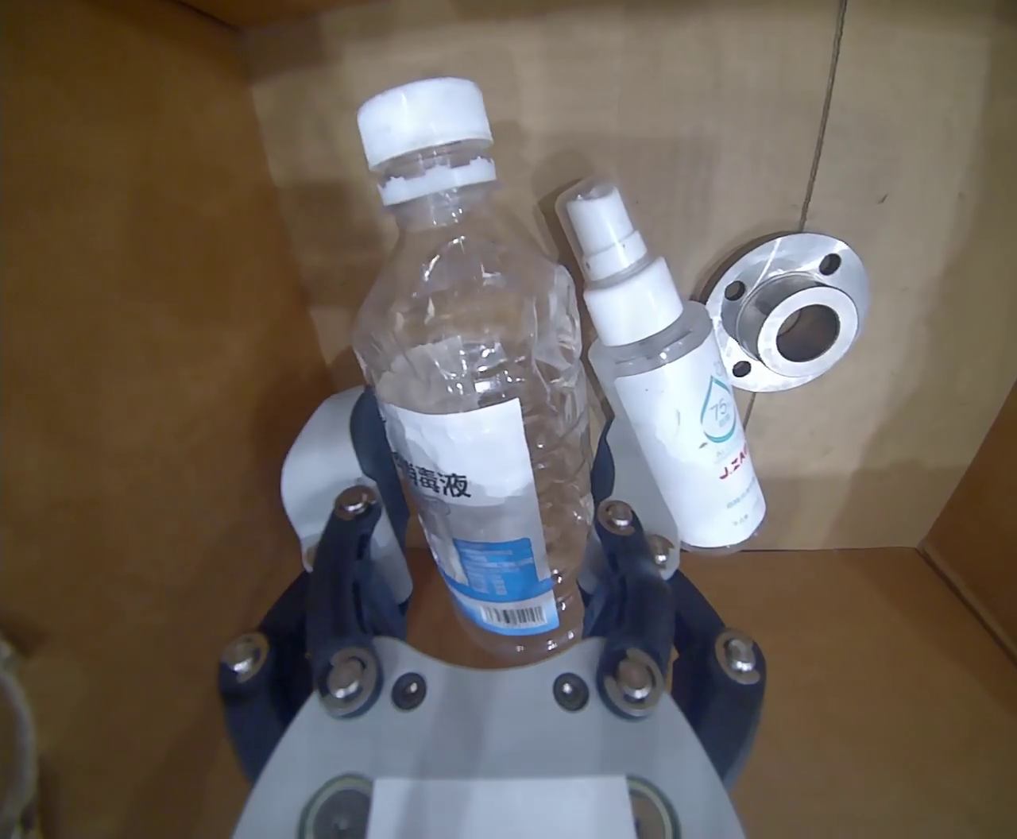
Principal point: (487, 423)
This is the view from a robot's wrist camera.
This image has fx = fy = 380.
Question: Locate the metal flange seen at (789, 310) in 3D relative to the camera. Output x, y, z in centimeters, where the axes are x forward, y left, z up.
Answer: (11.9, -9.5, 3.7)

Question: quick one: x, y, z of the bottle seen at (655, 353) from the camera in centimeters? axes x forward, y left, z up.
Answer: (11.3, -4.8, 2.1)

